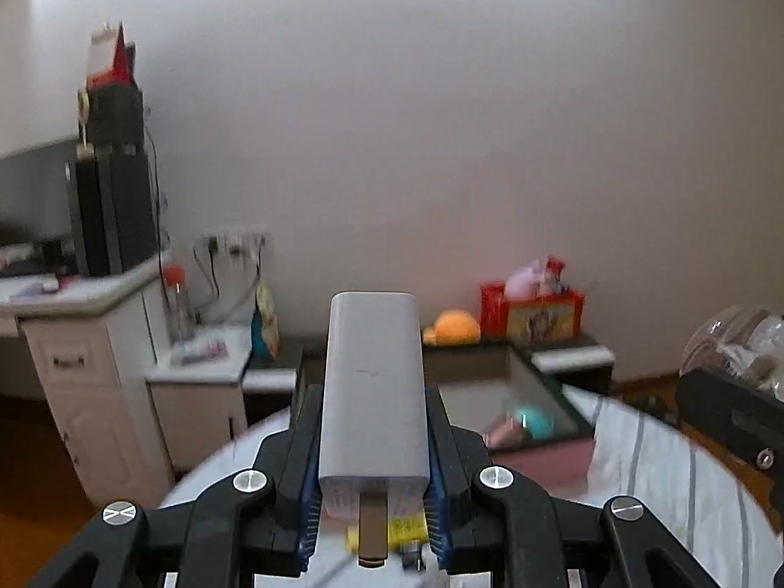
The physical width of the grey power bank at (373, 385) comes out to 22 mm.
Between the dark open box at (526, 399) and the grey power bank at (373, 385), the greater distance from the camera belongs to the dark open box.
